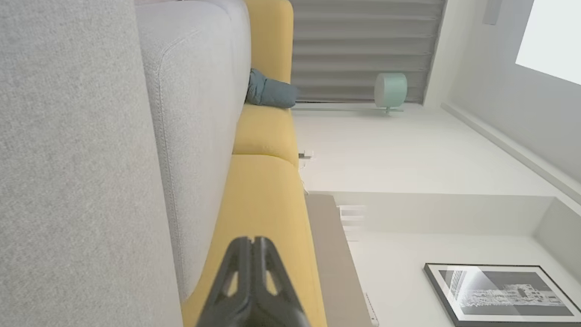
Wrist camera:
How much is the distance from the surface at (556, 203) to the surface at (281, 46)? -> 1.97 metres
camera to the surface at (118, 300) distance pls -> 0.27 metres
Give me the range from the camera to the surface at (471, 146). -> 2.93 metres
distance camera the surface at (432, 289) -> 1.81 metres
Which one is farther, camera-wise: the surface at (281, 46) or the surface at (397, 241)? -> the surface at (281, 46)
